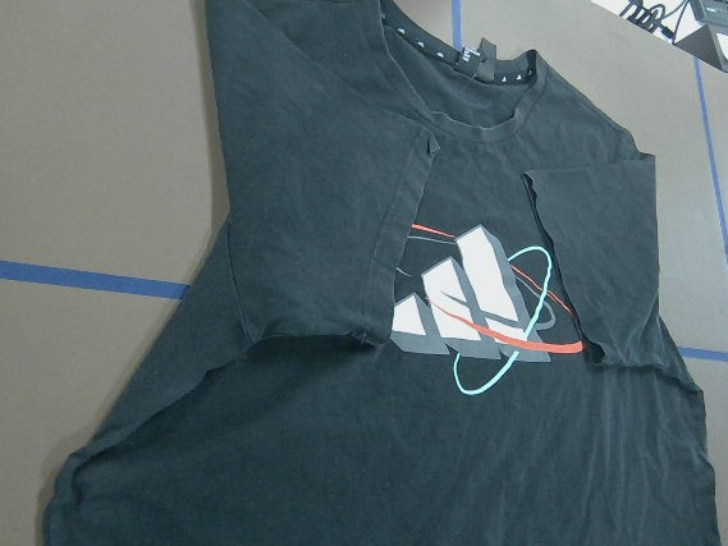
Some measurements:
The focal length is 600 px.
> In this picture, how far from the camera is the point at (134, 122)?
about 380 millimeters
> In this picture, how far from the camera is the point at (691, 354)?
about 606 millimeters
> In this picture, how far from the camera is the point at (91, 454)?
about 312 millimeters
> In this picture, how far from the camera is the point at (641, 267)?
about 584 millimeters
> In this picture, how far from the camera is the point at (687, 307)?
about 625 millimeters
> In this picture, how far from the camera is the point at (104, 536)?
about 311 millimeters
